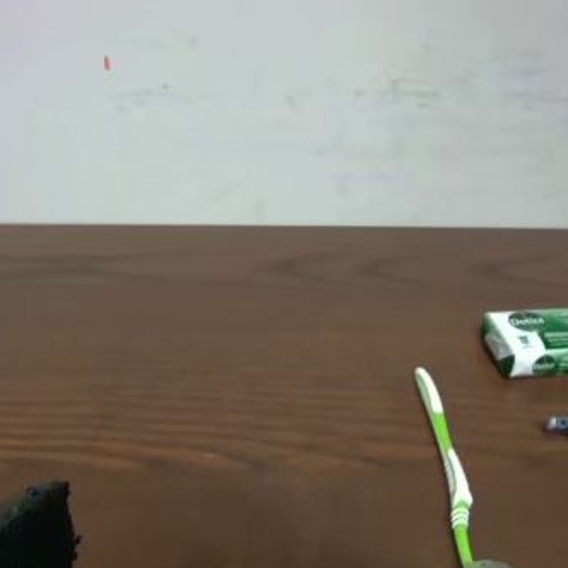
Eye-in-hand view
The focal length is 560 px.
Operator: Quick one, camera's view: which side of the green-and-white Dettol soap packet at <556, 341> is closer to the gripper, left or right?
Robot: Left.
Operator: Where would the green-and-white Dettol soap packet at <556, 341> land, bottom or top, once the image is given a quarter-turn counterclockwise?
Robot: Top.
